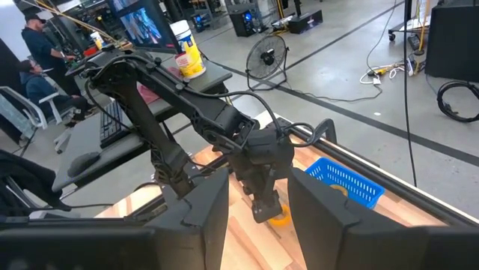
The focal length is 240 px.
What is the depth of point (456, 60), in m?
1.887
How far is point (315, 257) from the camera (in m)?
0.079
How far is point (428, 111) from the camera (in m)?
1.804
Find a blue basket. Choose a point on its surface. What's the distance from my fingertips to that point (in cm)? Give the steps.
Where the fingertips would meet: pixel (261, 177), depth ≈ 10.9 cm
Blue basket: pixel (364, 190), depth ≈ 49.7 cm
Ahead = object depth - fingertip depth = 49.7 - 10.9 = 38.8 cm
Right of the fingertips ≈ 25.2 cm
Down from the fingertips ≈ 9.4 cm
Distance = √(ahead² + right² + down²) = √(38.8² + 25.2² + 9.4²) = 47.2 cm
